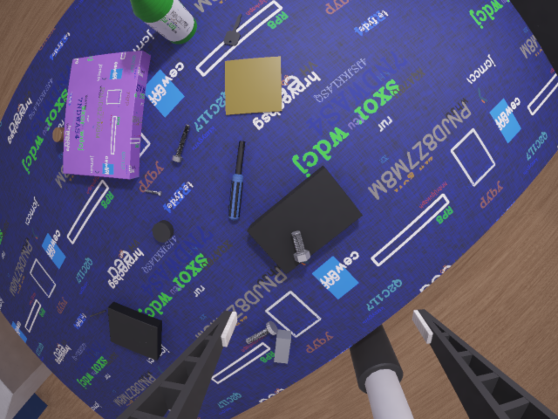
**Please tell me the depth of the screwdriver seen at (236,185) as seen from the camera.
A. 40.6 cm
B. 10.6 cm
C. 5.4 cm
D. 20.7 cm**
A.

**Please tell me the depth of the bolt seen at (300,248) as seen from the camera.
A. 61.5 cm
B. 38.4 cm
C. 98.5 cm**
B.

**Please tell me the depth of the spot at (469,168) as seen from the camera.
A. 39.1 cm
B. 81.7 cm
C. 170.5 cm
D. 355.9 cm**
A.

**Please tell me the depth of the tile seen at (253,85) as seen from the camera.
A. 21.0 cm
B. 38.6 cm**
B.

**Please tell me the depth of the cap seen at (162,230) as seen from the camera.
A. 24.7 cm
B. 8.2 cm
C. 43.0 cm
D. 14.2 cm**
C.

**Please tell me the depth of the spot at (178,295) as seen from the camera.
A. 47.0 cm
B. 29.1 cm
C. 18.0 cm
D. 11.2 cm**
A.

